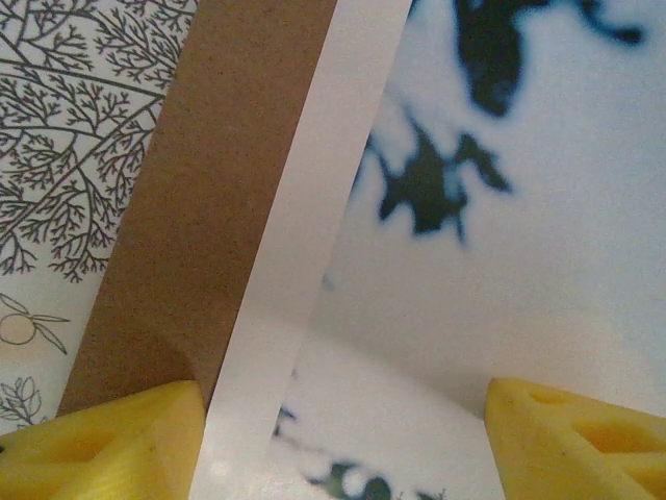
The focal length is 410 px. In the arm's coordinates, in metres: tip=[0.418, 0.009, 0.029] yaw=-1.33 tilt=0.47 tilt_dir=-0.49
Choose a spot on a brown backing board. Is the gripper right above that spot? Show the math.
Brown backing board: pixel (168, 304)
Spot straight below the gripper: (339, 392)
Gap right in the picture ≈ -0.036 m
Gap up in the picture ≈ 0.023 m
Picture right, in the arm's axes = (cos(yaw), sin(yaw)) = (cos(-1.33), sin(-1.33)) = (0.238, -0.971)
Picture up, in the arm's axes = (-sin(yaw), cos(yaw)) = (0.971, 0.238)
Move = gap right × picture right + gap up × picture up = -0.036 × (0.238, -0.971) + 0.023 × (0.971, 0.238) = (0.014, 0.040) m
Goal = tip + move = (0.418, 0.009) + (0.014, 0.040) = (0.432, 0.049) m
Length of the move = √(0.014² + 0.040²) = 0.042 m
Lined up (within 0.02 m)? 0.042 ≥ 0.02, so no
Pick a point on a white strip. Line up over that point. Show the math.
White strip: pixel (366, 28)
Spot straight below the gripper: (339, 392)
Gap right in the picture ≈ 0.008 m
Gap up in the picture ≈ 0.084 m
Picture right, in the arm's axes = (cos(yaw), sin(yaw)) = (cos(-1.33), sin(-1.33)) = (0.238, -0.971)
Picture up, in the arm's axes = (-sin(yaw), cos(yaw)) = (0.971, 0.238)
Move = gap right × picture right + gap up × picture up = 0.008 × (0.238, -0.971) + 0.084 × (0.971, 0.238) = (0.083, 0.012) m
Goal = tip + move = (0.418, 0.009) + (0.083, 0.012) = (0.501, 0.021) m
Length of the move = √(0.083² + 0.012²) = 0.084 m
Lined up already (within 0.02 m)? 0.084 ≥ 0.02, so no
